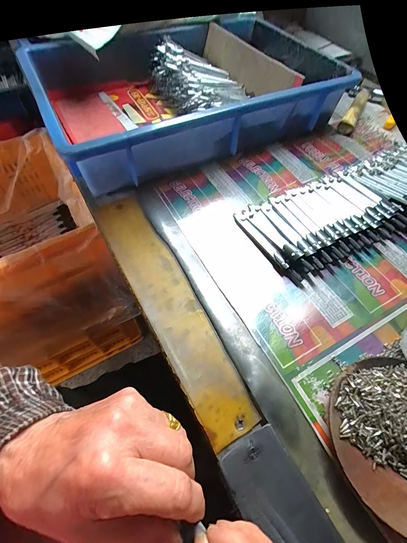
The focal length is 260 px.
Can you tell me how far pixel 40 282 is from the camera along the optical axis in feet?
1.62

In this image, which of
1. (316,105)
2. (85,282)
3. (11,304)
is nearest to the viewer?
(316,105)

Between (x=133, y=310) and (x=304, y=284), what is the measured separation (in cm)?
47.7

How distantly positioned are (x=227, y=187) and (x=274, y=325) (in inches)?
7.85

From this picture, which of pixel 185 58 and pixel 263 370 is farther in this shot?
pixel 185 58

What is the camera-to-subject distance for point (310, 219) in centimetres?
31.2

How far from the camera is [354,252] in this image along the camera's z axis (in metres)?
0.30

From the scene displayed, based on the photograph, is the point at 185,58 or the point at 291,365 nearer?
the point at 291,365

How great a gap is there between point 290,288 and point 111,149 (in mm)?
246

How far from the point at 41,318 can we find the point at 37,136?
392 mm

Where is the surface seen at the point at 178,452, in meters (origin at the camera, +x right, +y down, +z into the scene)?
(-0.014, 0.104, 0.153)

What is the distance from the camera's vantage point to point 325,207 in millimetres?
324

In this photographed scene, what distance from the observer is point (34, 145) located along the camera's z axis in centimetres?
59.8

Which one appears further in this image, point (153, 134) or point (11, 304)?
point (11, 304)

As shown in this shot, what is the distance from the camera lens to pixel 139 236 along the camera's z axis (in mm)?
308

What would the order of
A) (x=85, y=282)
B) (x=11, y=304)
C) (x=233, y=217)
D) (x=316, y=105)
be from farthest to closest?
(x=85, y=282) → (x=11, y=304) → (x=316, y=105) → (x=233, y=217)

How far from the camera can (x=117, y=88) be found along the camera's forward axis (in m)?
0.46

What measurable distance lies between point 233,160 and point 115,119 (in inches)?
8.11

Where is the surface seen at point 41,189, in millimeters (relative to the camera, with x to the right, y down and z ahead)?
(-420, -214, 689)

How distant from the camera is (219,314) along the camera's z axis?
0.845 feet

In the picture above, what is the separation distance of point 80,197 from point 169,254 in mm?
358

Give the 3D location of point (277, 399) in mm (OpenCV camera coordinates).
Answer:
(61, 105, 218)

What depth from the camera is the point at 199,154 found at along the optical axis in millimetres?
352
